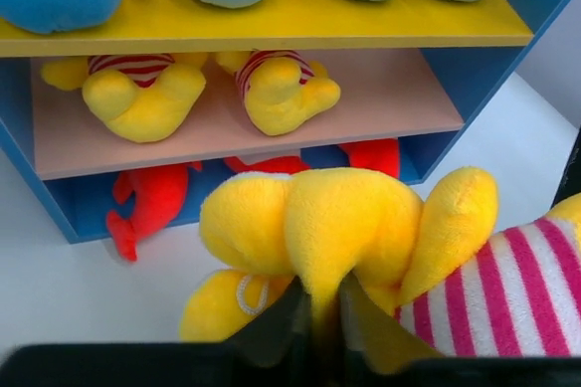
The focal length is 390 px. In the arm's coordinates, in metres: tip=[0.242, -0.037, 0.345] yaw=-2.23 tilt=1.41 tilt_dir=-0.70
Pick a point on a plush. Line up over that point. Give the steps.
Plush: pixel (538, 288)
Where the gripper would land: (325, 278)
Offset right in the picture ~ 0.056 m
Offset up in the picture ~ -0.016 m
Picture right, in the arm's axes = (cos(yaw), sin(yaw)) = (cos(-2.23), sin(-2.23)) = (-0.612, -0.790)
Picture up, in the arm's axes = (-sin(yaw), cos(yaw)) = (0.790, -0.612)
Move = offset right * picture right + offset up * picture up = 0.056 * (-0.612, -0.790) + (-0.016) * (0.790, -0.612) = (-0.047, -0.034) m
Goal = tip + move = (0.242, -0.037) + (-0.047, -0.034) = (0.195, -0.071) m
Distance to move = sqrt((-0.047)**2 + (-0.034)**2) = 0.058 m
Lined up to begin with (within 0.02 m)? 0.058 >= 0.02, so no
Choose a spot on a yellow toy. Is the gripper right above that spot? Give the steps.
Yellow toy: pixel (286, 91)
Where the gripper would land: (325, 278)
Offset right in the picture ~ -0.015 m
Offset up in the picture ~ 0.240 m
Picture right, in the arm's axes = (cos(yaw), sin(yaw)) = (cos(-2.23), sin(-2.23)) = (-0.612, -0.790)
Picture up, in the arm's axes = (-sin(yaw), cos(yaw)) = (0.790, -0.612)
Move = offset right * picture right + offset up * picture up = -0.015 * (-0.612, -0.790) + 0.240 * (0.790, -0.612) = (0.199, -0.135) m
Goal = tip + move = (0.242, -0.037) + (0.199, -0.135) = (0.441, -0.172) m
Distance to move = sqrt(0.199**2 + (-0.135)**2) = 0.240 m
Lined up (within 0.02 m)? 0.240 >= 0.02, so no
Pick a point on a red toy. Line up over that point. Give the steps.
Red toy: pixel (160, 187)
Where the gripper would land: (325, 278)
Offset right in the picture ~ -0.142 m
Offset up in the picture ~ 0.206 m
Picture right, in the arm's axes = (cos(yaw), sin(yaw)) = (cos(-2.23), sin(-2.23)) = (-0.612, -0.790)
Picture up, in the arm's axes = (-sin(yaw), cos(yaw)) = (0.790, -0.612)
Move = offset right * picture right + offset up * picture up = -0.142 * (-0.612, -0.790) + 0.206 * (0.790, -0.612) = (0.250, -0.014) m
Goal = tip + move = (0.242, -0.037) + (0.250, -0.014) = (0.492, -0.051) m
Distance to move = sqrt(0.250**2 + (-0.014)**2) = 0.250 m
Lined up to begin with (within 0.02 m)? 0.250 >= 0.02, so no
